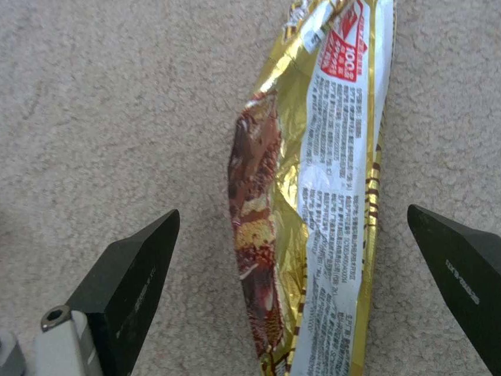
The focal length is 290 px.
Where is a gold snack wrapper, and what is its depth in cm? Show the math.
Location: (315, 194)
Opposite edges: (228, 193), (378, 205)
Span in pixels = sqrt((378 - 228)**2 + (205 - 193)**2) = 150 px
Real span ~ 6.8 cm
Distance from the camera = focal length * real span / span in pixels = 290 * 6.8 / 150 = 13.1 cm
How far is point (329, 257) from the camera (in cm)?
12.6
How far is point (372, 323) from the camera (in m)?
0.13
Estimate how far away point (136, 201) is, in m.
0.16
